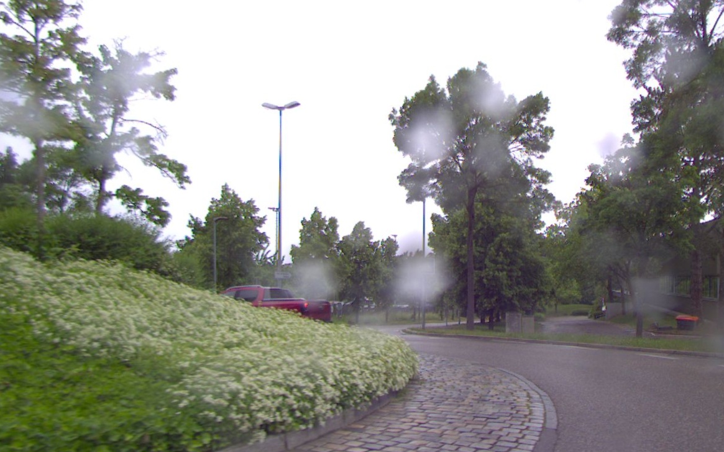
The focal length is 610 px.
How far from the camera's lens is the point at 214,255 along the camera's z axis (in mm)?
37244

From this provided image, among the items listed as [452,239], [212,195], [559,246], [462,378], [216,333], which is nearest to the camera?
[216,333]

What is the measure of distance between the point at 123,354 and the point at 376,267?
53.5 m

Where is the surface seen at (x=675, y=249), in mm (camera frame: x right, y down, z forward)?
(12384, 853, 22893)

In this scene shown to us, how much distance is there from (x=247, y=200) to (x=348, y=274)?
19.4 m

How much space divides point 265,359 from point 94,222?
6.79 meters

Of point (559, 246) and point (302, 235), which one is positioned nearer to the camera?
point (302, 235)

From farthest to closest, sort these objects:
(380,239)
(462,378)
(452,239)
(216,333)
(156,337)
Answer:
(380,239), (452,239), (462,378), (216,333), (156,337)

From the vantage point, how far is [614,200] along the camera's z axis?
2374 cm

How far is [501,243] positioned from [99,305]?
26.4 meters

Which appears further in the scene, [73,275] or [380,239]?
[380,239]

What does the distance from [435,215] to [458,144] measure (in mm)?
21290

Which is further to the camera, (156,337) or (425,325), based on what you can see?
(425,325)

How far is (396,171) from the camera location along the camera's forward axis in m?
24.9

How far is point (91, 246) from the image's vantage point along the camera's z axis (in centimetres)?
985

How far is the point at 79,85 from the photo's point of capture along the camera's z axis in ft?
30.3

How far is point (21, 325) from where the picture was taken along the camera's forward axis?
5.88m

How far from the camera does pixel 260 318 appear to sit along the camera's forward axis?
8.61 m

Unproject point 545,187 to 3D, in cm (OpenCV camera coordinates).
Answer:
(724, -147, 2348)

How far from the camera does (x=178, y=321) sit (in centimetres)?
709

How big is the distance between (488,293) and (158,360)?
2683cm

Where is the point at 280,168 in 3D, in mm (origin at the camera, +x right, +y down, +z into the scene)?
(-3829, -2637, 30715)

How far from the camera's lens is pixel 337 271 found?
49.8m
